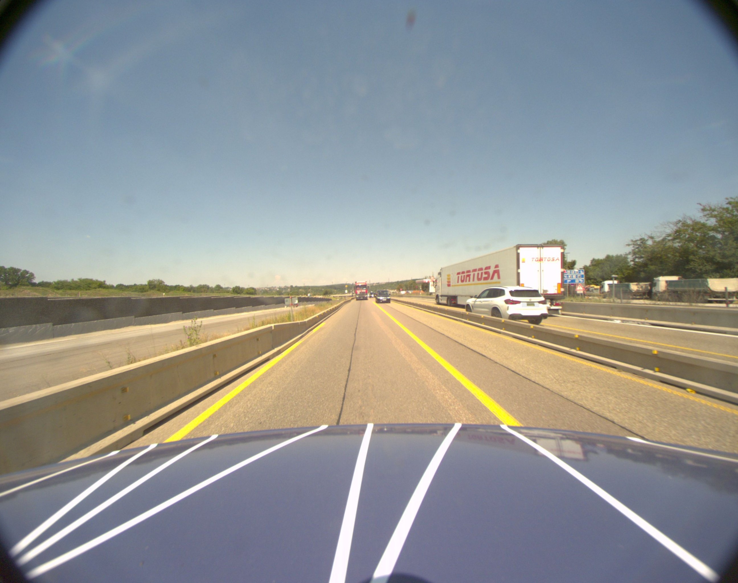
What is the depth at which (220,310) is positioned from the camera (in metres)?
61.5

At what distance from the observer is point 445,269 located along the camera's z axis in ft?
86.7

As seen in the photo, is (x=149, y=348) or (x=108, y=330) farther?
(x=108, y=330)

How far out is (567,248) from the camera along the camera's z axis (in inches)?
532

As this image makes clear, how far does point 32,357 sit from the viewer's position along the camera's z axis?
56.1 ft

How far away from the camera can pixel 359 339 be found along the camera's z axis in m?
8.94

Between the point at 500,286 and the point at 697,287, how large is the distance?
1379 inches

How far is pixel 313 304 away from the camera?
38001 millimetres

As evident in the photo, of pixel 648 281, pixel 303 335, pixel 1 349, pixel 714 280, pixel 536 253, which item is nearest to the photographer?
pixel 303 335

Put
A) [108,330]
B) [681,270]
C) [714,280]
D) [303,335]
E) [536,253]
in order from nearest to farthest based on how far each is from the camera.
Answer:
[303,335], [536,253], [108,330], [714,280], [681,270]

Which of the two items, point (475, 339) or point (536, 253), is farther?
point (536, 253)

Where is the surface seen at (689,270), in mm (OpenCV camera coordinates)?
(46360, -3443, 37676)

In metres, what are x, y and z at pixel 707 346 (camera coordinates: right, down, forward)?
(9.81, 1.53, 7.55)

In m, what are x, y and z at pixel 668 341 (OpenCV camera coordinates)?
(9.75, 1.52, 8.46)

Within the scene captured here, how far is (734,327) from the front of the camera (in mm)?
8159

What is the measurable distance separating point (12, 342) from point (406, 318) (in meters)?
39.0

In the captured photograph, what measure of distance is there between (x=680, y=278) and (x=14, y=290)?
142m

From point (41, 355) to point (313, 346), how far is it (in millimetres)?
23138

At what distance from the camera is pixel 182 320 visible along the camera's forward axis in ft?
147

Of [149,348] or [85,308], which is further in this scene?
[85,308]

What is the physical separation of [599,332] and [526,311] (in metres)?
3.94

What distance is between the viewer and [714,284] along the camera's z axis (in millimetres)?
29773

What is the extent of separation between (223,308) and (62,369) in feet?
177
